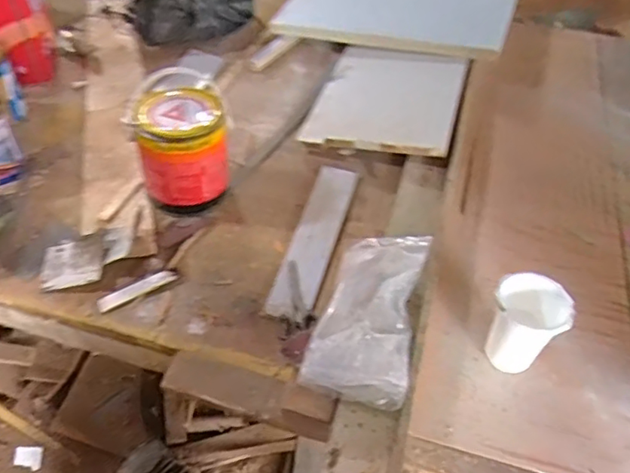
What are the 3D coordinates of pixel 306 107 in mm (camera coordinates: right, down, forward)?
(-18, -263, 1165)

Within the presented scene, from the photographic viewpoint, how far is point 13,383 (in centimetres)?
148.0

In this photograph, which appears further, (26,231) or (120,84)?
(120,84)

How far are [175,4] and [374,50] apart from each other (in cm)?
47.0

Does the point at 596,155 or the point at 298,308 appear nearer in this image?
the point at 298,308

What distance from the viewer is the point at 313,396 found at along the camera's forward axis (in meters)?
0.747

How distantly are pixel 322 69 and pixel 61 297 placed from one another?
0.725m

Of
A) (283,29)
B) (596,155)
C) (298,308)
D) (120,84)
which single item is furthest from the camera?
(283,29)

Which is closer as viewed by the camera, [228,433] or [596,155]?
[596,155]

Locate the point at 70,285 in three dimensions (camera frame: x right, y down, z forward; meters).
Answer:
(-0.374, 0.075, 0.855)

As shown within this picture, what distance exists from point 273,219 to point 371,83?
404mm

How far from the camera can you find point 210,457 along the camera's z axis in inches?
56.91

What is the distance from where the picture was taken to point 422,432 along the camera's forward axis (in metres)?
0.733

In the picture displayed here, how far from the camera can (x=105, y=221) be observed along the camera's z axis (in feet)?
3.096

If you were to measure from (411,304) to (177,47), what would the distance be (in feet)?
2.783

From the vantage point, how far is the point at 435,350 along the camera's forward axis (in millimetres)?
790

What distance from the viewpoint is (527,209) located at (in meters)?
0.992

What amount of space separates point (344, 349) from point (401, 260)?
0.180 meters

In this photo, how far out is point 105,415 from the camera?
4.846ft

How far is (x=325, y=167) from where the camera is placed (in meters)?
1.061

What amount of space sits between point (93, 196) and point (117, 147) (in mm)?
146

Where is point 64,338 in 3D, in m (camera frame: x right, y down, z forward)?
(-0.416, 0.169, 0.927)

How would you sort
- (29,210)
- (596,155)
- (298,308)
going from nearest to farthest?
(298,308) → (29,210) → (596,155)
